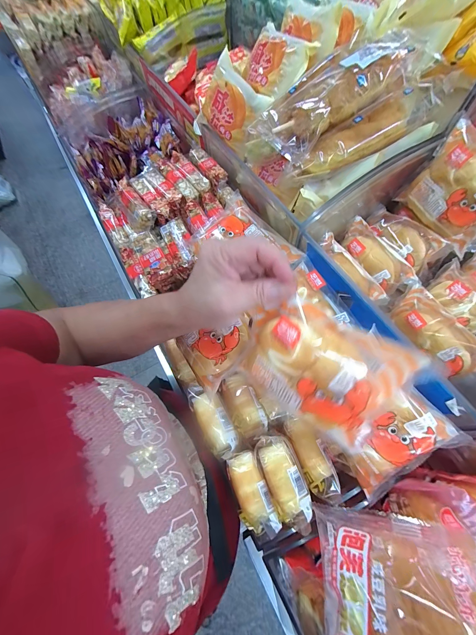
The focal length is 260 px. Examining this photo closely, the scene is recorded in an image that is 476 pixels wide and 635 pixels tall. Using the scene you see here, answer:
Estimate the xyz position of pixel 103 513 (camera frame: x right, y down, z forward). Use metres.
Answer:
(-0.088, 0.128, 0.170)

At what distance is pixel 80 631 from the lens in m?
0.137

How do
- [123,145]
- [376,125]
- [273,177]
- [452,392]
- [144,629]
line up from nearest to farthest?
[144,629]
[452,392]
[376,125]
[273,177]
[123,145]

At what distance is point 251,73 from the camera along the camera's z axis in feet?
1.248

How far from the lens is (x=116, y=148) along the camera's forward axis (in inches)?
24.11

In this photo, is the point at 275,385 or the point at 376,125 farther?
the point at 376,125

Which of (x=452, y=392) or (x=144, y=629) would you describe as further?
(x=452, y=392)

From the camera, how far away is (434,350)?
335 mm

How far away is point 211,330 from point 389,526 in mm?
219

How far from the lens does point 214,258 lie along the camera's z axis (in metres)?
0.195

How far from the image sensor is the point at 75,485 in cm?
16.7

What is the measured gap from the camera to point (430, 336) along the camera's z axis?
1.102 feet

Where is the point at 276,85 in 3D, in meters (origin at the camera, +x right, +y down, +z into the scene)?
(0.054, -0.324, 0.364)

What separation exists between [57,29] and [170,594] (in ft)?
4.341

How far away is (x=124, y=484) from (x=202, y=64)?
0.868 m

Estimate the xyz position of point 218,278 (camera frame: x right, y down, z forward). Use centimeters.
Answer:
(-1.5, -3.0, 20.0)

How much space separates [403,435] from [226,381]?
20.4 cm

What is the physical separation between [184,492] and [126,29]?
2.992 feet

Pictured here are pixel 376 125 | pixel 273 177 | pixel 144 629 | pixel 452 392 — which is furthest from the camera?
pixel 273 177

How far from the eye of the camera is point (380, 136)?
0.302m

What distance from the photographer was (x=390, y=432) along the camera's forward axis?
0.818 ft

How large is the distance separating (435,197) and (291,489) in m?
0.411

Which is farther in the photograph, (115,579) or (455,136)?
(455,136)
